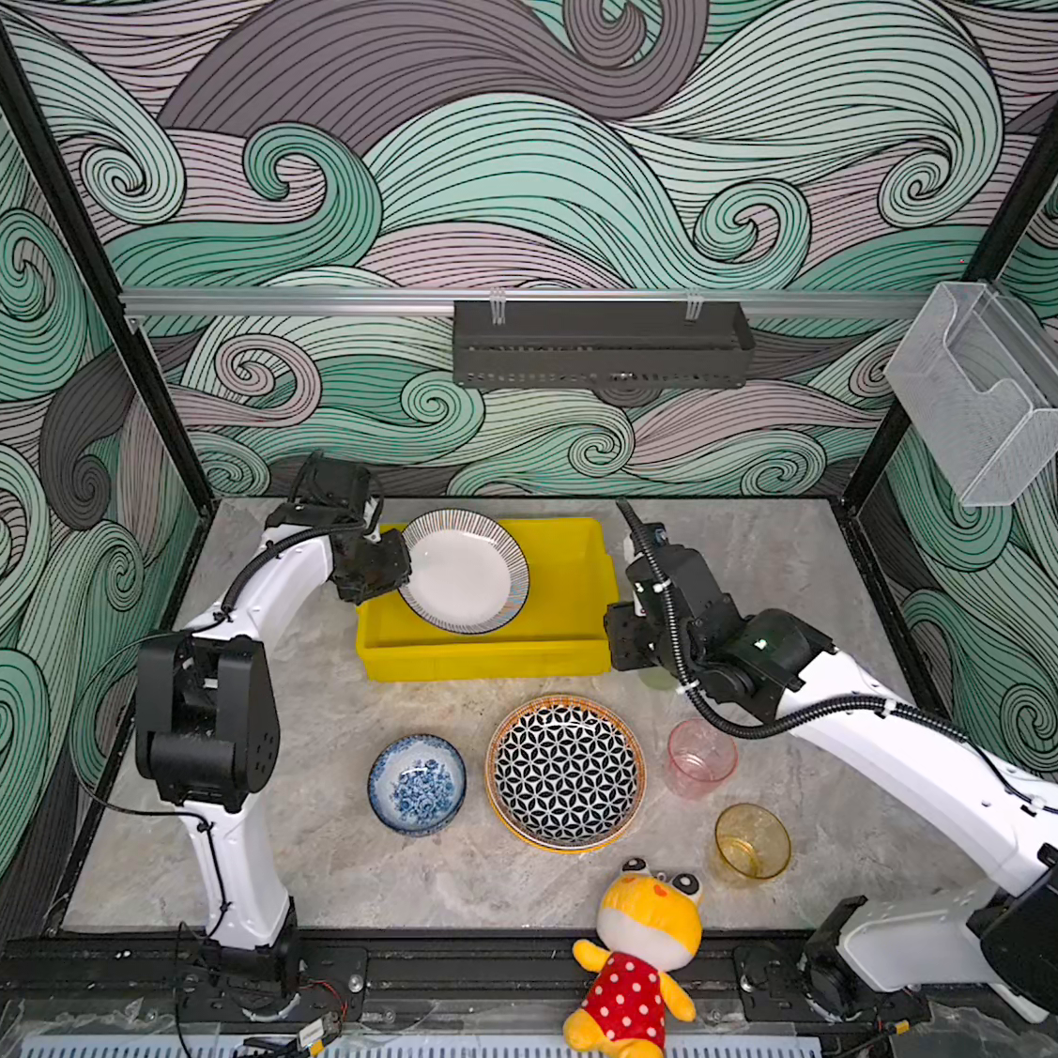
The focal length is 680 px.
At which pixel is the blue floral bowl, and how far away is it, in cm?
(418, 784), 85.5 cm
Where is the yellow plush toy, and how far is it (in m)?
(651, 922), 0.718 m
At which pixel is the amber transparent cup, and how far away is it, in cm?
(751, 845), 83.7 cm
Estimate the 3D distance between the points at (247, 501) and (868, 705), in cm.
106.8
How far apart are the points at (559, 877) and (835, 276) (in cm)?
88.7
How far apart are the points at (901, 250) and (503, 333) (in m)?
0.553
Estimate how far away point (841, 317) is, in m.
1.006
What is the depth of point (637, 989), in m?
0.692
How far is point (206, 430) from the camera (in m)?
1.161
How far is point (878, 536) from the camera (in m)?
1.216
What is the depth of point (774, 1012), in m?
0.738
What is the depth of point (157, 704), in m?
0.517
